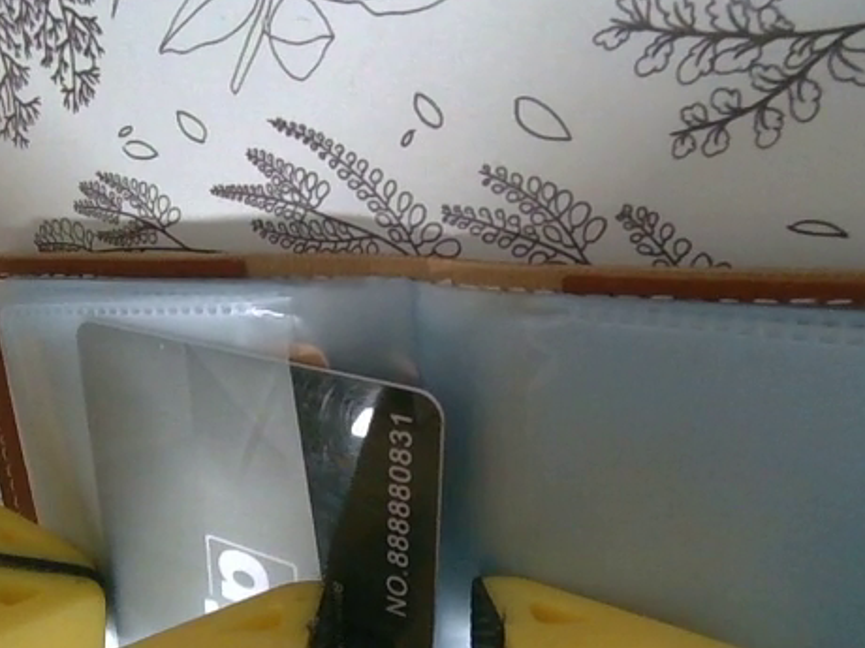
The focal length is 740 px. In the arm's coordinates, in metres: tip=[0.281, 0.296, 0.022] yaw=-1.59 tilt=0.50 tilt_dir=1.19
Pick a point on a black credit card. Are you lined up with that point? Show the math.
Black credit card: at (401, 502)
Going straight down, the gripper lands at: (406, 611)
Error right in the image ≈ 0.001 m
Error up in the image ≈ 0.016 m
Image right, in the arm's axes = (cos(yaw), sin(yaw)) = (cos(-1.59), sin(-1.59)) = (-0.019, -1.000)
Image up, in the arm's axes = (-sin(yaw), cos(yaw)) = (1.000, -0.019)
Move = error right × image right + error up × image up = 0.001 × (-0.019, -1.000) + 0.016 × (1.000, -0.019) = (0.016, -0.001) m
New position = tip + move = (0.281, 0.296) + (0.016, -0.001) = (0.297, 0.295) m
Length of the move = √(0.016² + (-0.001)²) = 0.016 m
Lined up (within 0.02 m)? 0.016 < 0.02, so yes
